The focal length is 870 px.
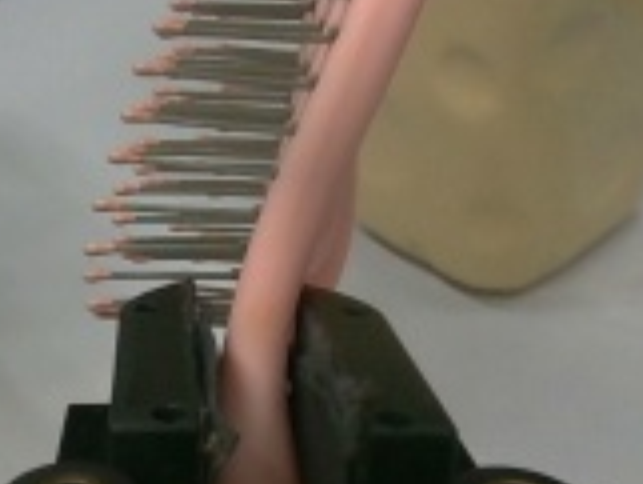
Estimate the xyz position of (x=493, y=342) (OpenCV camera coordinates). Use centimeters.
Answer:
(5.3, 3.2, 28.7)

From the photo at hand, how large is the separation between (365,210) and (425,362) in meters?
0.06

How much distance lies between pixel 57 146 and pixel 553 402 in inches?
9.91

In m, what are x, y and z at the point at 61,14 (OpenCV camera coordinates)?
(-0.156, -0.137, 0.514)

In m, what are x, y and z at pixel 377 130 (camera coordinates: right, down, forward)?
(0.016, -0.035, 0.286)

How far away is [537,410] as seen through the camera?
265mm

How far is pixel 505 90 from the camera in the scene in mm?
246

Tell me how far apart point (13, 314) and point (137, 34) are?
221 mm

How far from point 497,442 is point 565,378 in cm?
3.2

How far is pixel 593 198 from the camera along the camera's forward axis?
289 mm

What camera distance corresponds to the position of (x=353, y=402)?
0.258ft

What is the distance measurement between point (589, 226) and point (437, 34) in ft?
0.29

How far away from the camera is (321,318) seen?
95mm

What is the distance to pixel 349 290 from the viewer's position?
312mm

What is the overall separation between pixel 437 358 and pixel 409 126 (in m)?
0.07

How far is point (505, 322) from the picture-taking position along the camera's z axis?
29.3cm

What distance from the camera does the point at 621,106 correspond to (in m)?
0.27

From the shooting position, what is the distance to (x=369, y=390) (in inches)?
3.16
